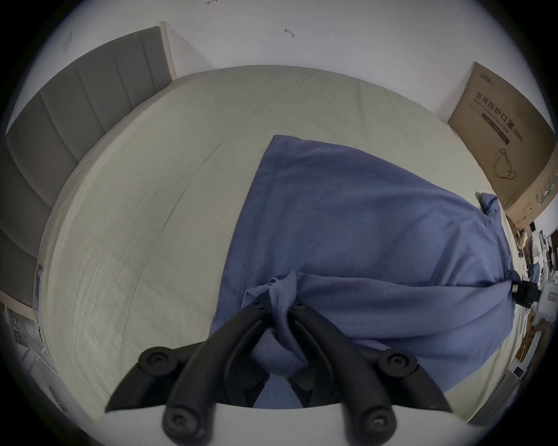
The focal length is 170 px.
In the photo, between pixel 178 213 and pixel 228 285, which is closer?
pixel 228 285

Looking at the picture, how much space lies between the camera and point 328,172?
0.550ft

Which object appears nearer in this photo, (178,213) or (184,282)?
(184,282)

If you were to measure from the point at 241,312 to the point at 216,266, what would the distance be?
50mm

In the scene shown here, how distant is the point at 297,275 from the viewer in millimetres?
118

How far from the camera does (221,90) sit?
30.3 centimetres

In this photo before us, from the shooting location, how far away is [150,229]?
0.433ft

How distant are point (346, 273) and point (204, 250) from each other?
11.5 cm

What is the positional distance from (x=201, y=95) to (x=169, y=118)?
0.408 feet

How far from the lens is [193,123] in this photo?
22.1 cm

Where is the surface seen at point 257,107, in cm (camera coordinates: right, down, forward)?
(-3.8, -20.5, 24.2)

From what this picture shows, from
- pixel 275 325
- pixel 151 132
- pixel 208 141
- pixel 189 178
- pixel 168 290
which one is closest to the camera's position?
pixel 275 325

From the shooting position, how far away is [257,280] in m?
0.12

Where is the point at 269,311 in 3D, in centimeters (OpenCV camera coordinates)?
(-0.6, 5.0, 8.6)

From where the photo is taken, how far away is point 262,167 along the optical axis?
6.61 inches

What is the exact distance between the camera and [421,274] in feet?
0.38

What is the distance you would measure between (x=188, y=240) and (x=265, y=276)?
73 mm

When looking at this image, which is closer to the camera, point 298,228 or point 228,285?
point 228,285

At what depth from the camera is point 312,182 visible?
161 millimetres

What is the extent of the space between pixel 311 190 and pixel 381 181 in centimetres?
8.9

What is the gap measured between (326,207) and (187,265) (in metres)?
0.13

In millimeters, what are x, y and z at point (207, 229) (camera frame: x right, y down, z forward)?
(-62, 5, 134)

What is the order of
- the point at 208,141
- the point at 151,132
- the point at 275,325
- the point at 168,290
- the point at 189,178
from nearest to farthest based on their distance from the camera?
the point at 275,325, the point at 168,290, the point at 189,178, the point at 208,141, the point at 151,132
